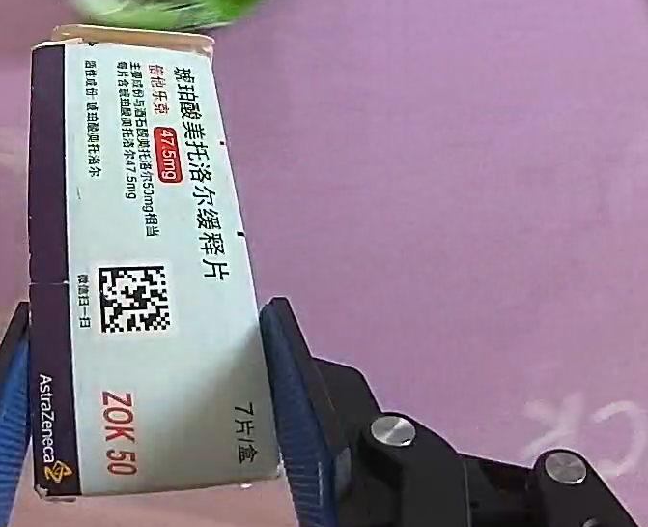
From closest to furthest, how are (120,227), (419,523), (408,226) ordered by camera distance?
1. (419,523)
2. (120,227)
3. (408,226)

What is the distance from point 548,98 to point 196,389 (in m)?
0.17

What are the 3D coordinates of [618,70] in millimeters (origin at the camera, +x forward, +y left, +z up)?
(213, -125, 70)

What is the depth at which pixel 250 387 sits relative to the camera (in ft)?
0.36

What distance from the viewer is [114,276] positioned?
0.354 ft

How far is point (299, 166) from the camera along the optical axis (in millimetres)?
201

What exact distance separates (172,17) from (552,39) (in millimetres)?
153

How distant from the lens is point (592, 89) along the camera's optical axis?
21.0 centimetres

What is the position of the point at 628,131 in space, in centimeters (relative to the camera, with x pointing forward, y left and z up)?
(20.4, -12.0, 4.3)

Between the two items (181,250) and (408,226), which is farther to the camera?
(408,226)

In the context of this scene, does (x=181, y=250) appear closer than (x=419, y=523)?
No

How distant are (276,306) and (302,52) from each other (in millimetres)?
134

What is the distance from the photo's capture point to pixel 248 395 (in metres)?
0.11

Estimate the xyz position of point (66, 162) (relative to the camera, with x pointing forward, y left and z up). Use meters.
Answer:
(0.113, 0.053, 0.020)

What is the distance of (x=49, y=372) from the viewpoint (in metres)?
0.10

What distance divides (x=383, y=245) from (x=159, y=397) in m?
0.10

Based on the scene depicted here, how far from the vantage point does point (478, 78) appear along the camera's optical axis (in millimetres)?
212

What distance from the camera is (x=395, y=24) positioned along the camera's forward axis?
222mm

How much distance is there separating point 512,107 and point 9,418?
0.19 m

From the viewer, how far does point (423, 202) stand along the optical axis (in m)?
0.20

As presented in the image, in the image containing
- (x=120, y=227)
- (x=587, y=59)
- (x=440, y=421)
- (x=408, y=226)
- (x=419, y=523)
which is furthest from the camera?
(x=587, y=59)

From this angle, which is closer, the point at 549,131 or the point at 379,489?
the point at 379,489

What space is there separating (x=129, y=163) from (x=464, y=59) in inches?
5.81
